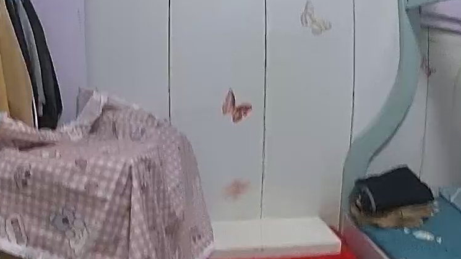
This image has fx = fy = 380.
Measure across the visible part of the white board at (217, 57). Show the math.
Physical span ≈ 39.3 cm
Edges: (171, 57), (264, 57)
Apparent span = 264 − 171 = 93 px
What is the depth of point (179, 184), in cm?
127.0
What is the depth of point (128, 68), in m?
1.546
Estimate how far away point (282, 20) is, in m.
1.503
